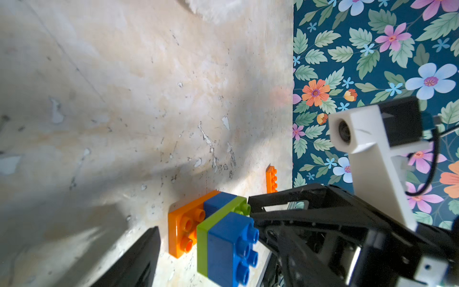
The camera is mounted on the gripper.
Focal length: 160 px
Prompt: Give me the in-plane correction for aiming the gripper at the block at 223,238. In m, please.
Response: Right 0.001 metres and down 0.005 metres.

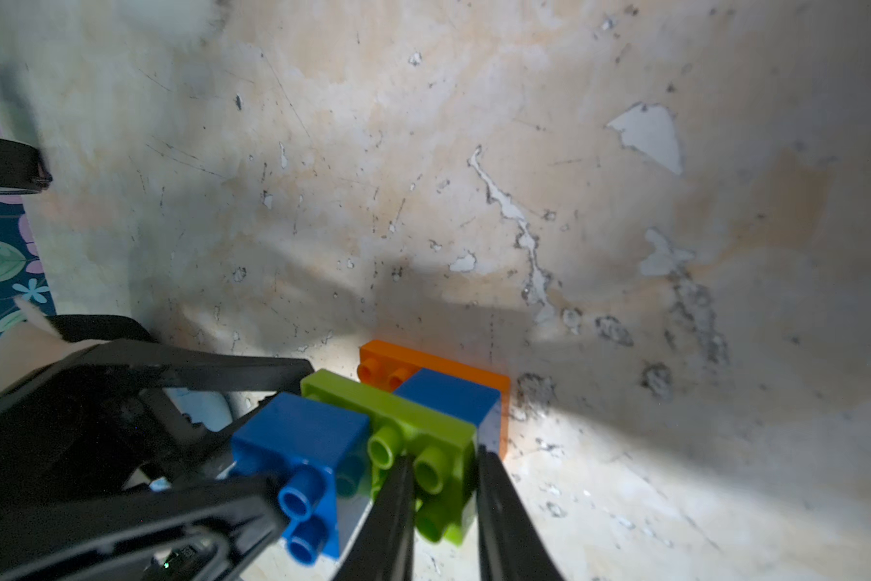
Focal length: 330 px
Prompt: Give me the in-plane correction for aiming the gripper at the lime green brick at 405,419. In m, please.
Response: Left 0.009 metres and up 0.019 metres.

